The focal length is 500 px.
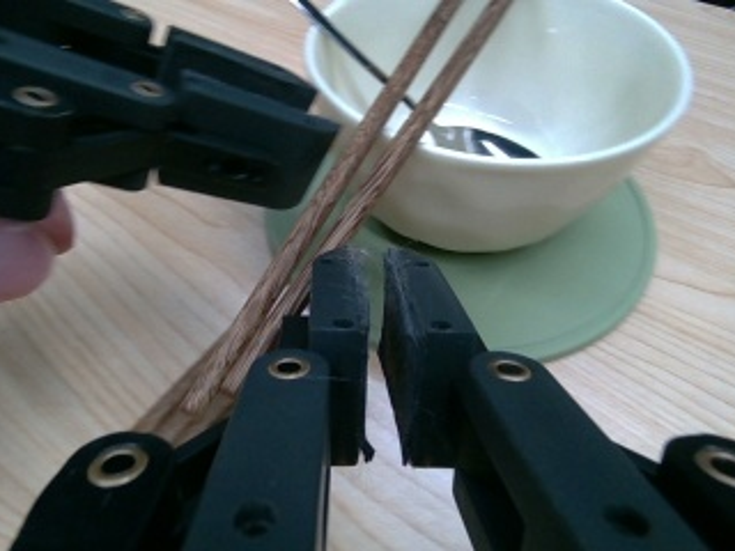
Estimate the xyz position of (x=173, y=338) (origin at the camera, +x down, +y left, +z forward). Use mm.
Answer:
(23, 70, 175)

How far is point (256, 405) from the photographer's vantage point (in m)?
0.063

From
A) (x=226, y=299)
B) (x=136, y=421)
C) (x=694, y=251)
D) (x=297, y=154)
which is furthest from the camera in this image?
(x=694, y=251)

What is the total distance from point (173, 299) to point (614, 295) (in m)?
0.164

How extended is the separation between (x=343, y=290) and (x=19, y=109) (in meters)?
0.060

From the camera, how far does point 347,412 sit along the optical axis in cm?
7.8

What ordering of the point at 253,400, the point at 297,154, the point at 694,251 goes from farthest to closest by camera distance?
the point at 694,251 → the point at 297,154 → the point at 253,400

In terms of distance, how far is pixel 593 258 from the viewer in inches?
7.85

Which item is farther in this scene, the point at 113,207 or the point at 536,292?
the point at 113,207

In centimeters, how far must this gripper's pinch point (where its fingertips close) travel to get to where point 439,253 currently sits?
9.1

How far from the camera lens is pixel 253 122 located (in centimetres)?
10.8

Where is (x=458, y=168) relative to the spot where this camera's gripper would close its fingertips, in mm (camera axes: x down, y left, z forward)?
(-35, -24, 23)

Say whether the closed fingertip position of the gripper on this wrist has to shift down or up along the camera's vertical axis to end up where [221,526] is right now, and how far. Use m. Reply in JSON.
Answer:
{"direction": "down", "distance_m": 0.017}

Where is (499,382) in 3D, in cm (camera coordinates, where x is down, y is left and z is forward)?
(1.5, -1.8, 6.9)

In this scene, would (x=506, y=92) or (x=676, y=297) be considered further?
(x=506, y=92)

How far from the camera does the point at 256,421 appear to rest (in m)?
0.060

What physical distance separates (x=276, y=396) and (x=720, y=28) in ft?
1.249

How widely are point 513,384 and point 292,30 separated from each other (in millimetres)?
306

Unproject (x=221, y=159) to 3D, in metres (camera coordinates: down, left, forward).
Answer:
(-0.026, 0.033, 0.110)

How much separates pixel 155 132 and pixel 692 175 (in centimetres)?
23.6

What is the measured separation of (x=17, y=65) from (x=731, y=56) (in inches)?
14.12

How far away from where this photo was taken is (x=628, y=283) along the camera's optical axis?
7.61 inches

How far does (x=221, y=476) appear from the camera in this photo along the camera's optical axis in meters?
0.051

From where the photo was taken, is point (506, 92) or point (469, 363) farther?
point (506, 92)

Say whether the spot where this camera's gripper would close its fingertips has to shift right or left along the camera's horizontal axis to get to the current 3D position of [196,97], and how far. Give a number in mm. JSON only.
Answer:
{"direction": "left", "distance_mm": 35}

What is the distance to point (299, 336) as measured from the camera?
86 millimetres

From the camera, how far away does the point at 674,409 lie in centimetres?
16.7
